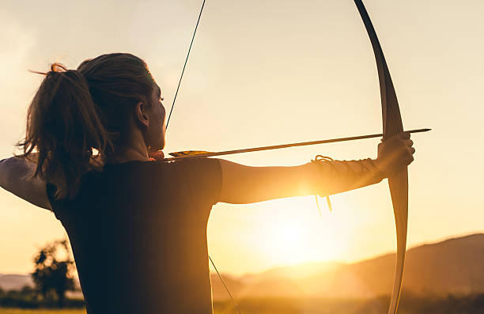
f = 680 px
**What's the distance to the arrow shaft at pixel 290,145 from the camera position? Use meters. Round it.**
1.60m

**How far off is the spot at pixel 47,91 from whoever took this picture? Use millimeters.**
1249mm

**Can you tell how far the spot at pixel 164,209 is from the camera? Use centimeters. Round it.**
116cm

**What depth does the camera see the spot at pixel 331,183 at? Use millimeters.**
1302mm

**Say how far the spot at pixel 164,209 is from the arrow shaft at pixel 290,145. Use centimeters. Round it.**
52cm

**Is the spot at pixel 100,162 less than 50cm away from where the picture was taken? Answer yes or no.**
no

